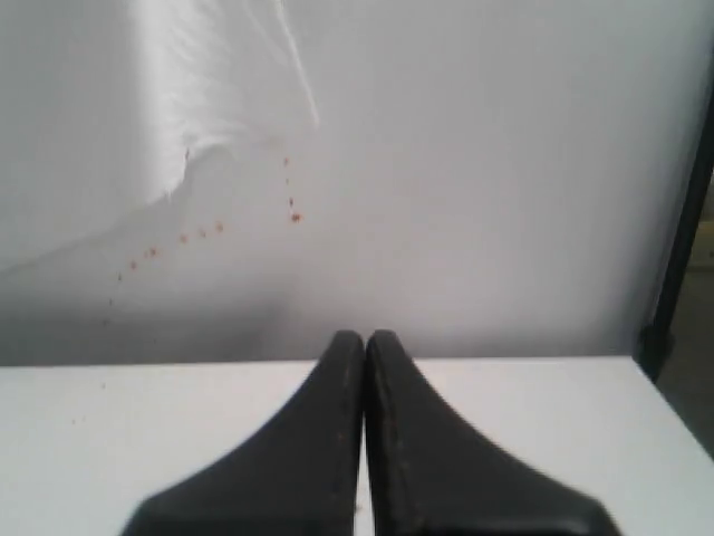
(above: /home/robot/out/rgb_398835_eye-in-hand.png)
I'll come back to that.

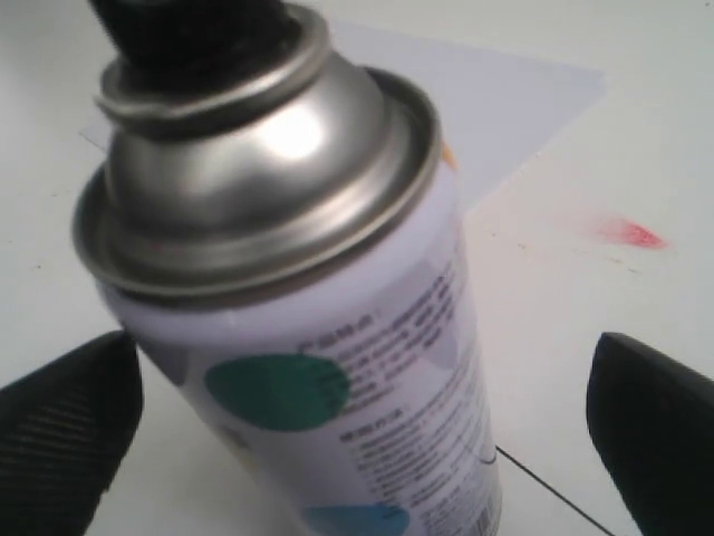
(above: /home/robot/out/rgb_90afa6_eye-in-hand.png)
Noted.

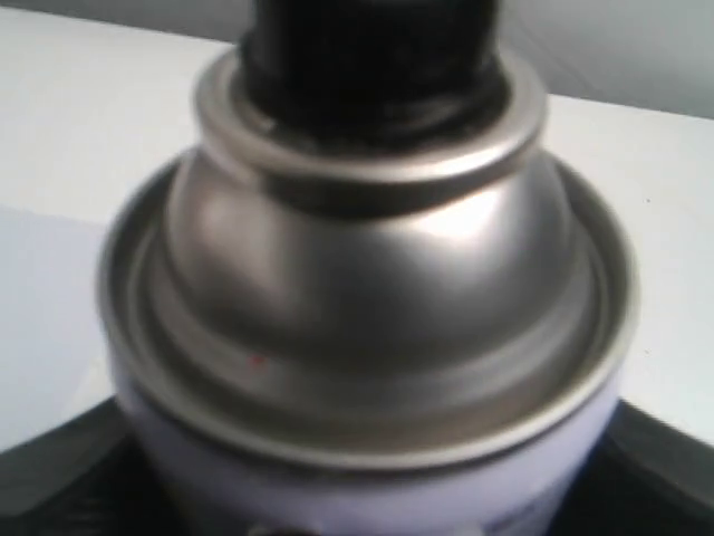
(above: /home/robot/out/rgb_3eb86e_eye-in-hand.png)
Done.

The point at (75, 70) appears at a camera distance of 0.421 m.
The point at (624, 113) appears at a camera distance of 0.398 m.
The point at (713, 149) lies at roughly 0.377 m from the camera.
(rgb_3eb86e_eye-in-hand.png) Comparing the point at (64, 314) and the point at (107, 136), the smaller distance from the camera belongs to the point at (64, 314).
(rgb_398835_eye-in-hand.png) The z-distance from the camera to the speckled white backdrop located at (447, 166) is 0.575 m.
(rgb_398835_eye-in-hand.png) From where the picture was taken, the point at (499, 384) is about 0.542 m away.
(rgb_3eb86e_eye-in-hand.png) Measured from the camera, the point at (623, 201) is 0.352 m away.
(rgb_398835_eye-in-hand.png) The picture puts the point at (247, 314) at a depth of 0.663 m.
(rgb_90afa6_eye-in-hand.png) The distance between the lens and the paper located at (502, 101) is 0.321 m.
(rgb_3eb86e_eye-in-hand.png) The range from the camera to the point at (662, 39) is 0.442 m.
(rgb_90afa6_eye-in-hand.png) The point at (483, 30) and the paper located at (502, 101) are 0.094 m apart.
